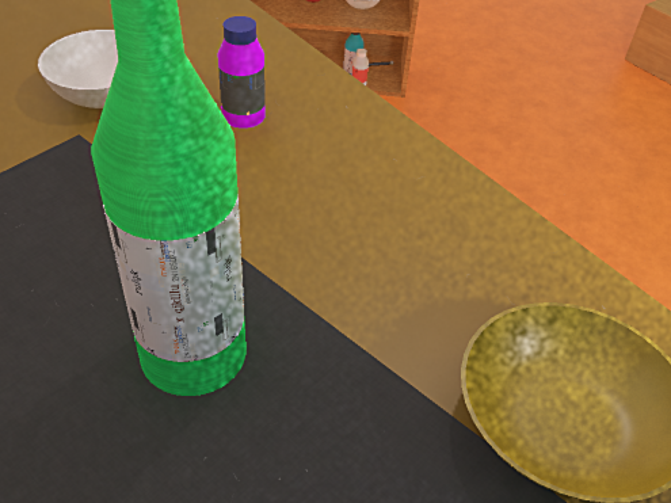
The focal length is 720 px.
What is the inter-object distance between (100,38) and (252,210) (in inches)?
11.18

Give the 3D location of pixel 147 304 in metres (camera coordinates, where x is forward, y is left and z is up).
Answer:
(0.426, 0.113, -0.032)

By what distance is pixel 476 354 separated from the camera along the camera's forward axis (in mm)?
495

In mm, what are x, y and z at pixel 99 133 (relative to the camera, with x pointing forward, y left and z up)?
(364, 121, 60)

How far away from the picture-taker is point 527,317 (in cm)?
51.9

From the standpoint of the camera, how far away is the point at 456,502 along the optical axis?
1.472 ft

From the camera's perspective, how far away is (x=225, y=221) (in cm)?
40.0

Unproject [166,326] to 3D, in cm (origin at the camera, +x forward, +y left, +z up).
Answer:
(43.6, 10.4, -4.6)

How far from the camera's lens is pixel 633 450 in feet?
1.555

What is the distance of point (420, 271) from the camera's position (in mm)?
587

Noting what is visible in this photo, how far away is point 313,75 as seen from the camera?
2.571 ft

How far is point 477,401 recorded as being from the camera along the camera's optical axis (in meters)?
0.478

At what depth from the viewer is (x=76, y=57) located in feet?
2.443
